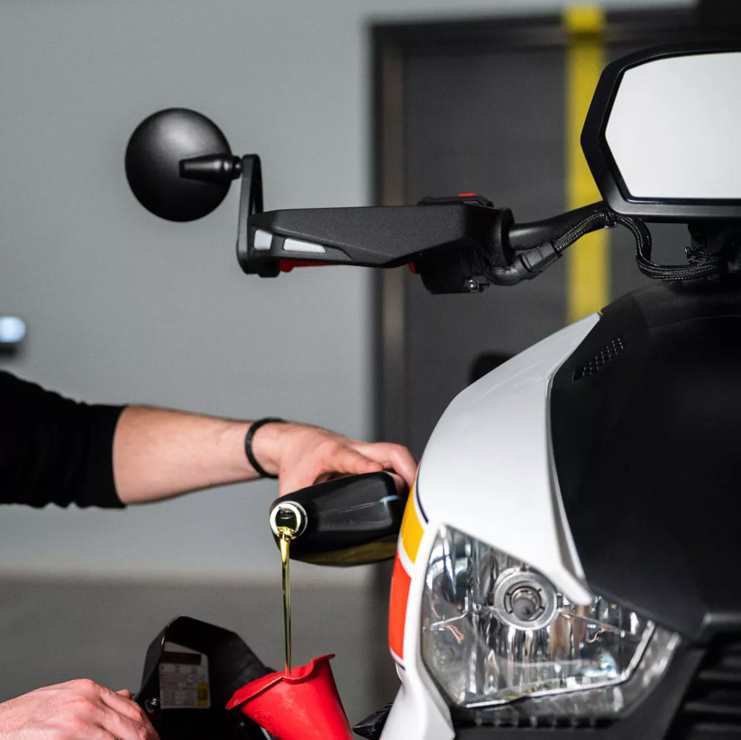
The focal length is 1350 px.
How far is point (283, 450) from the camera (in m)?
1.788
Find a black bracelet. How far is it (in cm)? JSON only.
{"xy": [249, 444], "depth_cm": 186.2}
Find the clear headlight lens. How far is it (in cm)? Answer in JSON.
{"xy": [528, 636], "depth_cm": 113.8}
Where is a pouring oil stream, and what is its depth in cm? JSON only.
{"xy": [284, 534], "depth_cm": 126.6}
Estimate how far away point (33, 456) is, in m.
2.058
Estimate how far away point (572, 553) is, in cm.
110.4
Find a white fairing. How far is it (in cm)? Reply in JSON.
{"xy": [507, 463], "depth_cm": 117.6}
